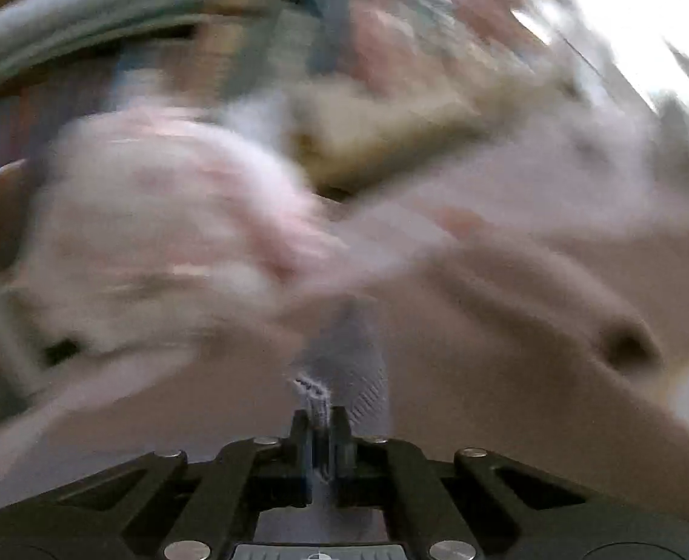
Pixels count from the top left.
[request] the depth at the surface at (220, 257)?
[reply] 31.3 centimetres
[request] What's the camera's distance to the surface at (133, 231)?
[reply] 28.4 centimetres
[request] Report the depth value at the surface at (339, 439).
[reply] 10.3 centimetres
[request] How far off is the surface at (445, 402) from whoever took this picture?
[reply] 21.5 centimetres
